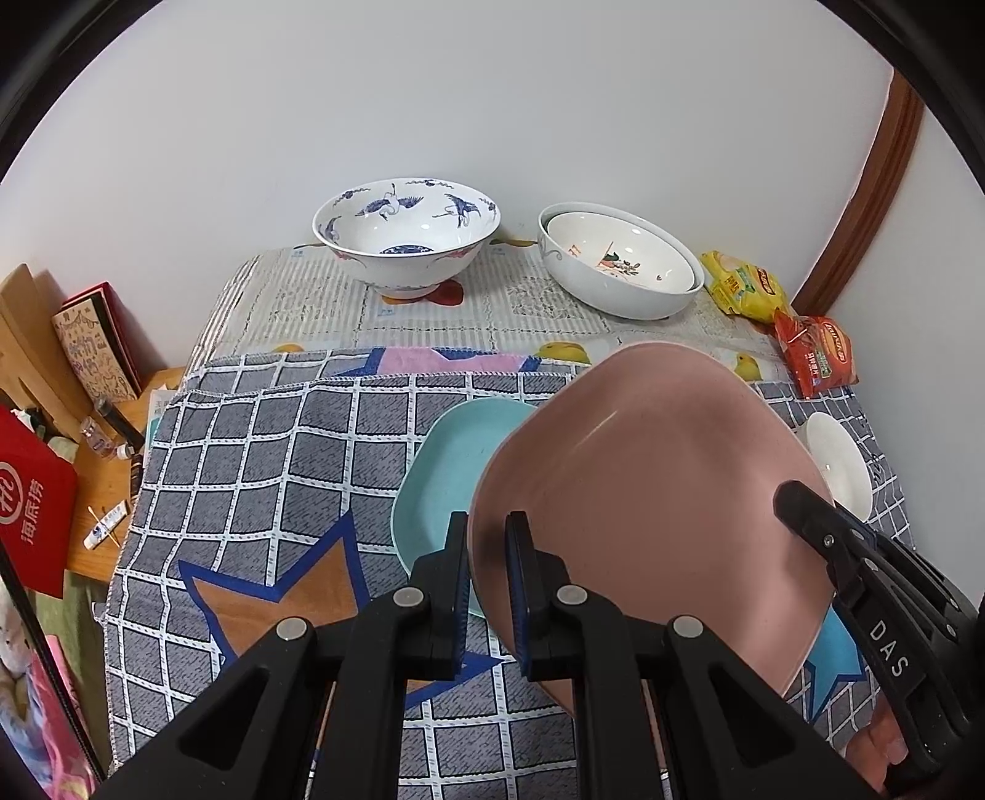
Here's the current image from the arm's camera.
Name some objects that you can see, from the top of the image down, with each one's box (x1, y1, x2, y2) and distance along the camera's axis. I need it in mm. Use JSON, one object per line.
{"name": "blue and white bowl", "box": [313, 178, 501, 299], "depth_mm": 385}
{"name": "white bowl", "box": [538, 202, 704, 320], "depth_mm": 326}
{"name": "white bowl", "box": [547, 212, 695, 294], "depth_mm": 431}
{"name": "yellow snack bag", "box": [700, 250, 788, 324], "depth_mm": 401}
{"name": "turquoise plate", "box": [391, 398, 535, 574], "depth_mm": 239}

